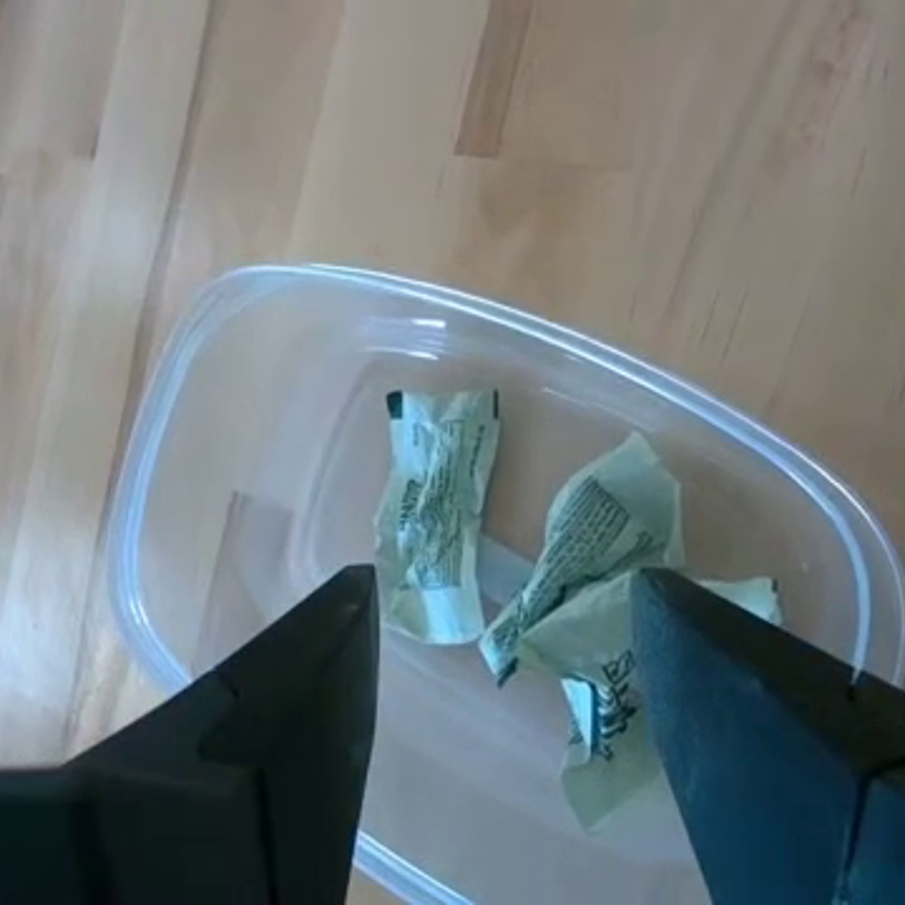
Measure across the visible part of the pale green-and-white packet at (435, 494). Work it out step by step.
True size ≈ 5.5 cm
Edge pixels: (424, 639), (443, 396)
Size in the image = √((443 − 424)² + (639 − 396)²) = 244 px
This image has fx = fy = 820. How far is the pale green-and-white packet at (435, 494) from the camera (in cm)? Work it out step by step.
Depth = focal length × true size ÷ size in the image = 820 × 5.5 ÷ 244 = 18.5 cm
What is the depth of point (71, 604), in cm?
24.9
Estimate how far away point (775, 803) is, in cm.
7.1
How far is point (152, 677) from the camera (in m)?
0.231
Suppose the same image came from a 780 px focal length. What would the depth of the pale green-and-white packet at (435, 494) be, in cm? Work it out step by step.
Depth = focal length × true size ÷ size in the image = 780 × 5.5 ÷ 244 = 17.6 cm
